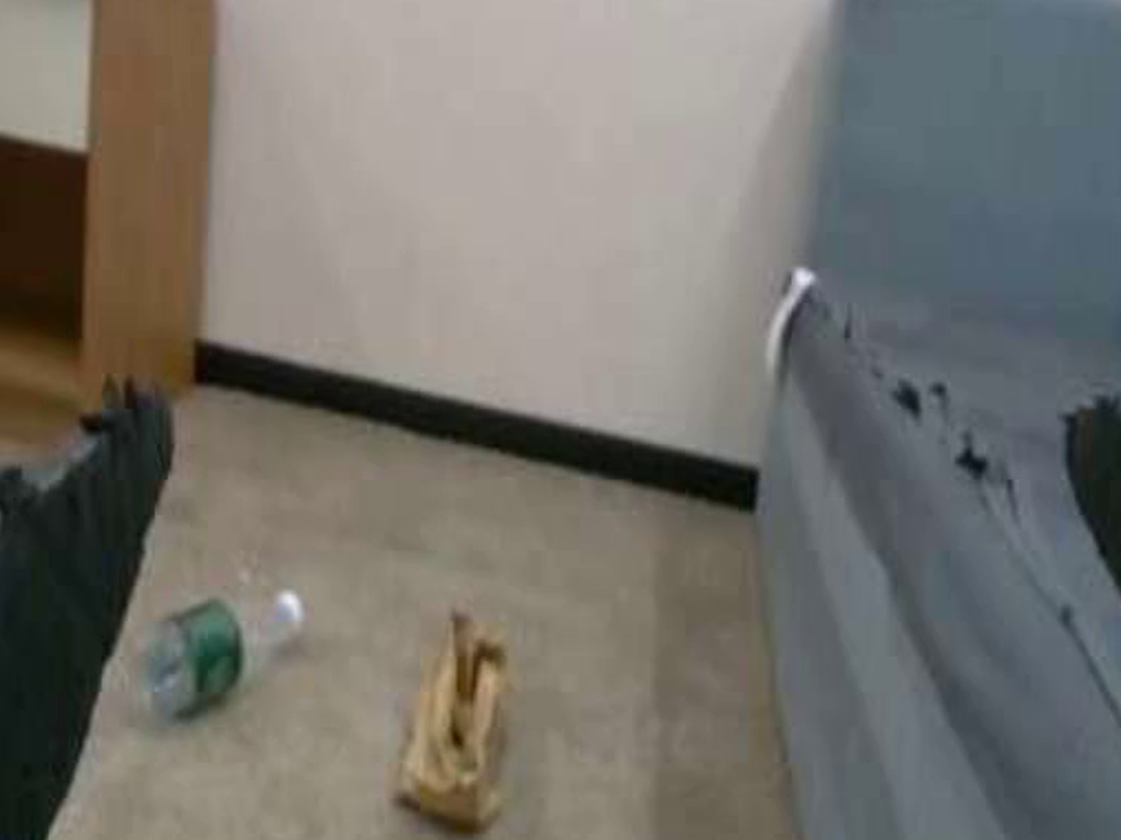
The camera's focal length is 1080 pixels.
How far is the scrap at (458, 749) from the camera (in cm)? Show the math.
Physical size ≈ 15.4 cm
Opposite edges: (438, 824), (490, 636)
Size in pixels = √((490 - 438)² + (824 - 636)²) = 195 px
Depth = focal length × physical size / size in pixels = 1080 × 15.4 / 195 = 85.3 cm
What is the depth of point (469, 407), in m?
1.557
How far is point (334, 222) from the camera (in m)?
1.536
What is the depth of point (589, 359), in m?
1.527
